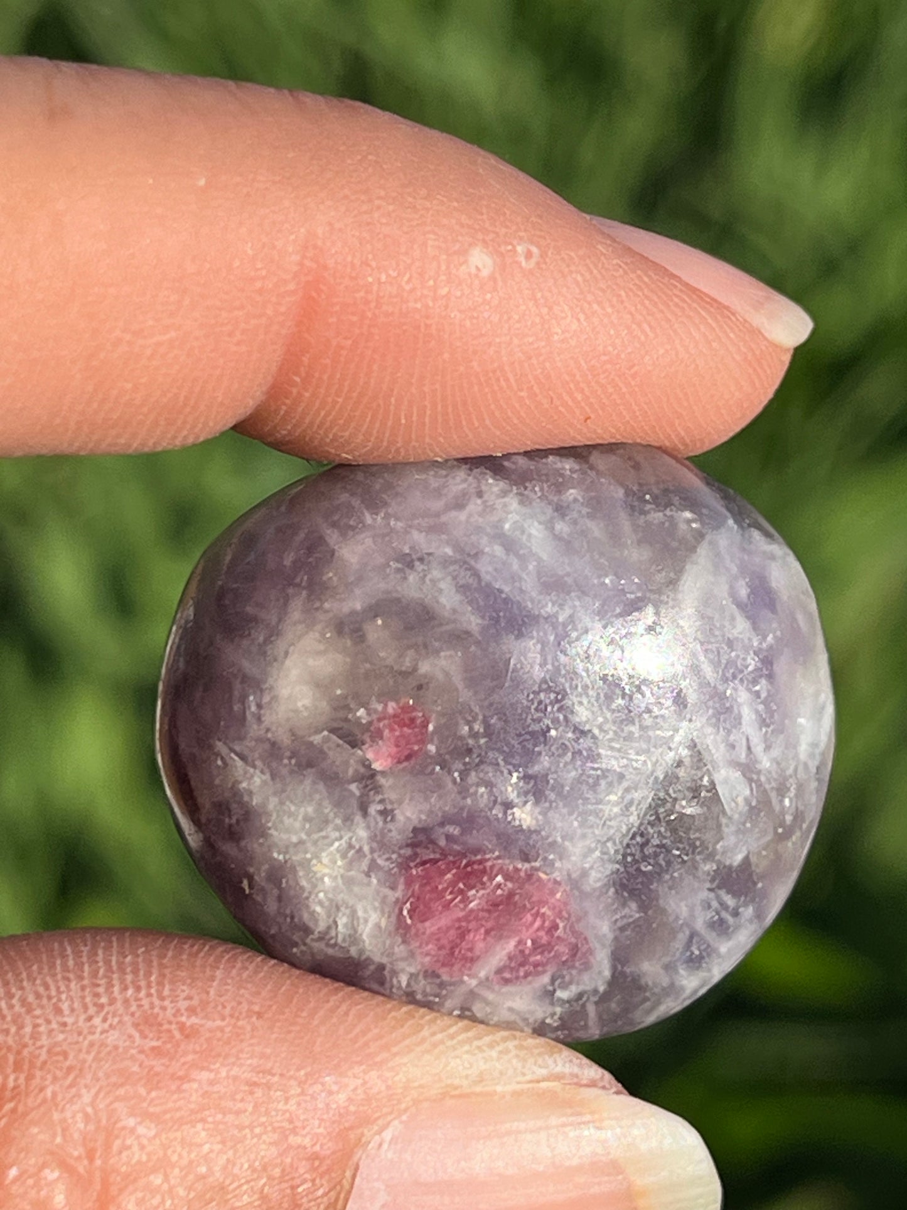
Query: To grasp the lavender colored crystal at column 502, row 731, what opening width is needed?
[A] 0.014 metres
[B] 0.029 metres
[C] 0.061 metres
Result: B
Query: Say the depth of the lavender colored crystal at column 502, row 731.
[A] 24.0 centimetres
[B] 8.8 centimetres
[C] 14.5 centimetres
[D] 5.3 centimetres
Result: B
